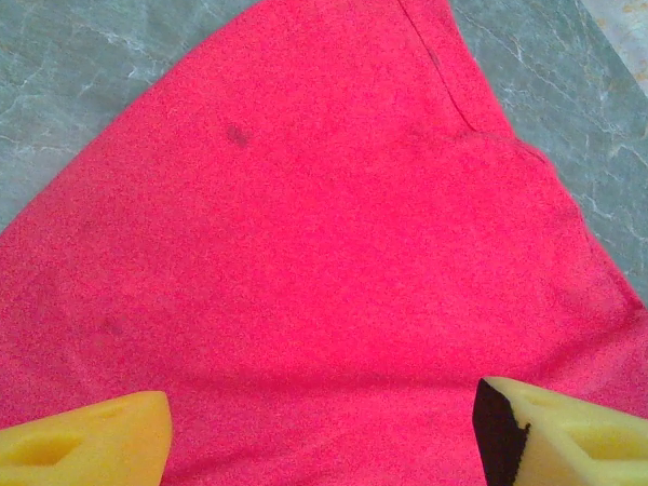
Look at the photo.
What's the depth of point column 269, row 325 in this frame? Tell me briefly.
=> About 225 mm.
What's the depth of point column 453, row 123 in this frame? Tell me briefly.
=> About 295 mm.
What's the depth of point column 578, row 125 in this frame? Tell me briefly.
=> About 362 mm.
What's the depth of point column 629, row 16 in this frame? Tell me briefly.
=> About 370 mm.
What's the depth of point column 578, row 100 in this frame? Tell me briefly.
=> About 364 mm.
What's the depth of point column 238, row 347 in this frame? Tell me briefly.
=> About 217 mm.
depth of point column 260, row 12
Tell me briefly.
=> Looks like 231 mm.
